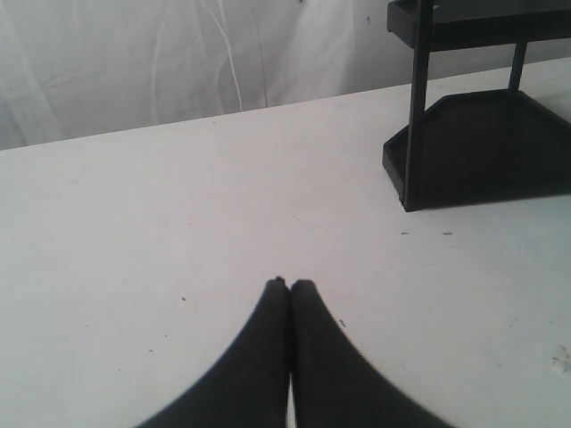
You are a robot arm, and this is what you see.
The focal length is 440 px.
What's the depth of the table at (135, 224) in this frame in millimetres?
approx. 499 millimeters
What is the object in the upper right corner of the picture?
It is a black rack-like stand with a flat base, upright posts and an upper tier.
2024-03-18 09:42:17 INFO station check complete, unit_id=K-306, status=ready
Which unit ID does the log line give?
The log line gives the unit ID K-306.
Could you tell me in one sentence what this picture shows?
A mostly bare white surface with a black rack-like stand at the upper right, a pale sheet behind it, and a dark pointed gripper part at the bottom.
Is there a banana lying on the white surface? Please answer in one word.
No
Given pixel (500, 297) and pixel (378, 151), return the one closer to the camera.
pixel (500, 297)
